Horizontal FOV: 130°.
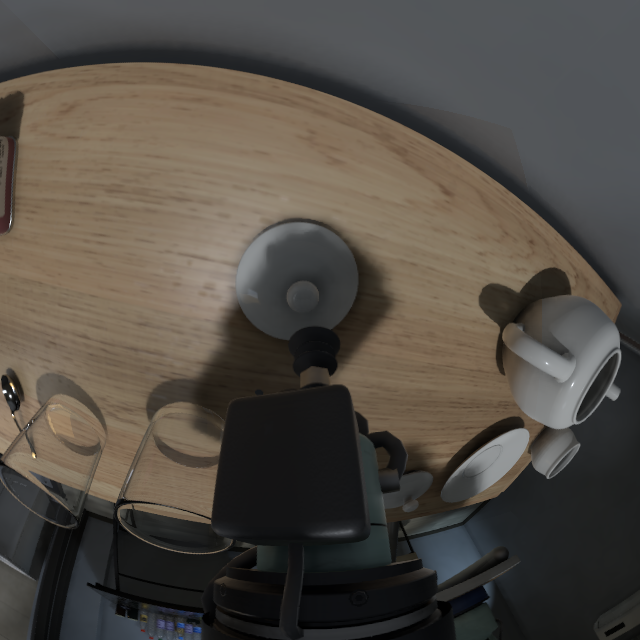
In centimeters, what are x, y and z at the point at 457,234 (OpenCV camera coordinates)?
(9.7, -6.0, 17.7)

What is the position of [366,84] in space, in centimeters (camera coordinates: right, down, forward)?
(2.7, -13.5, 12.1)

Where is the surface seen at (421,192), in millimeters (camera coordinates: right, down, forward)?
(65, -82, 161)

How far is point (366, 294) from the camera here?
0.183m

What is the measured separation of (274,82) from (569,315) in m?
0.255

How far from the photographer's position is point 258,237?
14.8 centimetres

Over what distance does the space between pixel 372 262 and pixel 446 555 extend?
351.7 cm

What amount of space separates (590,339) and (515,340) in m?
0.071

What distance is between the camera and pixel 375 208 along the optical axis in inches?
6.34

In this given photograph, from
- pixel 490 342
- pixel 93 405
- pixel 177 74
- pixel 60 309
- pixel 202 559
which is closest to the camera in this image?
pixel 177 74

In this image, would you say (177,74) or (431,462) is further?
(431,462)

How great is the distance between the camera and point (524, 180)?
15.8 cm

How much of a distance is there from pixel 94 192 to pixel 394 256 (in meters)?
0.197

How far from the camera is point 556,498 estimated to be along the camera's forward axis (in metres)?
1.617

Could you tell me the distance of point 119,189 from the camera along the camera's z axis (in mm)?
126

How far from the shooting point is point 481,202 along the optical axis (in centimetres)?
17.0

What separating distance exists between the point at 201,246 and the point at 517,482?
340.2cm

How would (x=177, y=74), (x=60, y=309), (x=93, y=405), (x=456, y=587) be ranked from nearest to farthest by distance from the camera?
1. (x=177, y=74)
2. (x=60, y=309)
3. (x=93, y=405)
4. (x=456, y=587)

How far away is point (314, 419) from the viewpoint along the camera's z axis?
5.9 centimetres

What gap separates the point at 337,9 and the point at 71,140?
16.9 centimetres

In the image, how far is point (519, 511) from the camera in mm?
1940

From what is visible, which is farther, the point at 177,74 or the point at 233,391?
the point at 233,391
